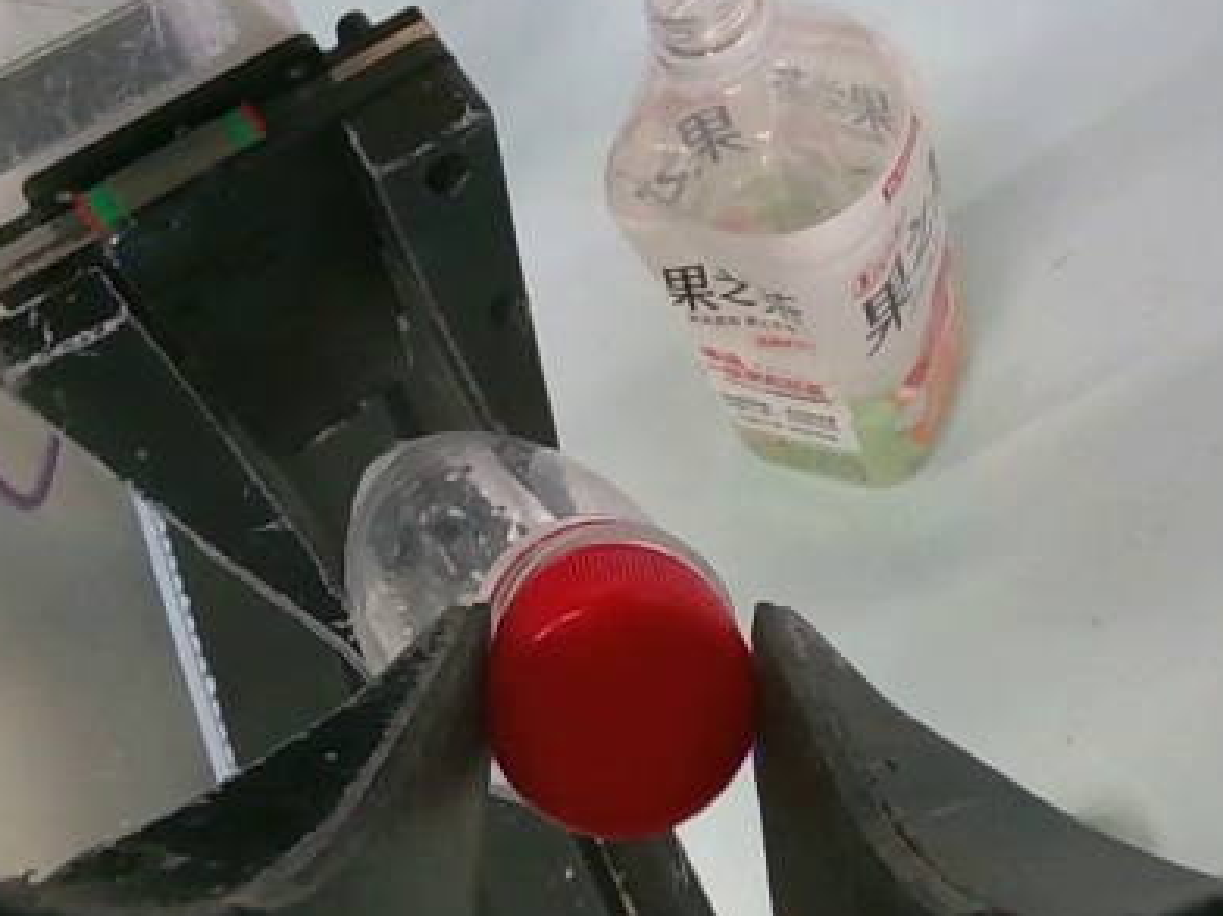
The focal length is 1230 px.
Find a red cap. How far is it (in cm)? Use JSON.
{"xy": [620, 692], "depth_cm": 13.5}
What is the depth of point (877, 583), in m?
0.452
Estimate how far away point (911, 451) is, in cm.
43.6
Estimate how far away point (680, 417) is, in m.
0.504
